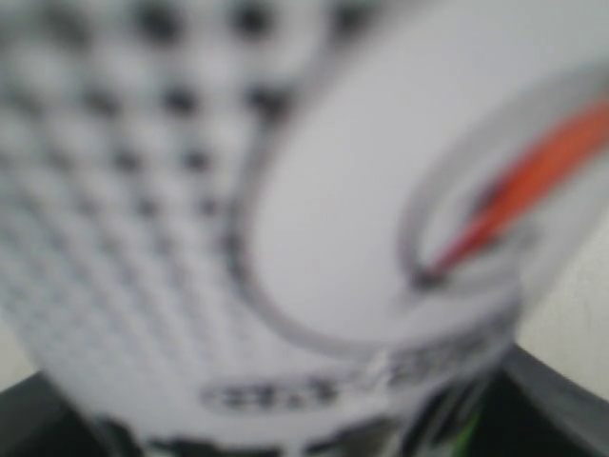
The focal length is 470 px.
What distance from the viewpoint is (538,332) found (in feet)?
0.48

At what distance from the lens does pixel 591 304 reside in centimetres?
14.9

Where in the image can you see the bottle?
(285,190)

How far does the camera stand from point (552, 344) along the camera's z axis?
0.14m

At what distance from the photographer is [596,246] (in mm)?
161

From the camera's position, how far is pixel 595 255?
0.522 ft

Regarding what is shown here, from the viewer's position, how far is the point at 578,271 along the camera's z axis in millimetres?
156
